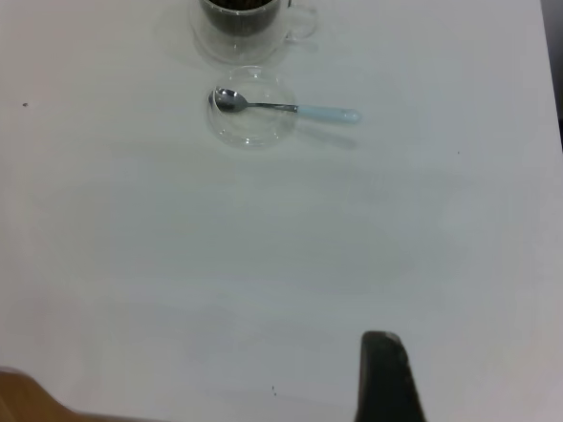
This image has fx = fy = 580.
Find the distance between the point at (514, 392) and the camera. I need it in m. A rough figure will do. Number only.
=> 0.46
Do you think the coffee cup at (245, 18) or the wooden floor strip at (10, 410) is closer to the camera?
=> coffee cup
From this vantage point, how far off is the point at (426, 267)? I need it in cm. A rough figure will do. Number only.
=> 50
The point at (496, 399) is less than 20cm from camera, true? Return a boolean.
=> false
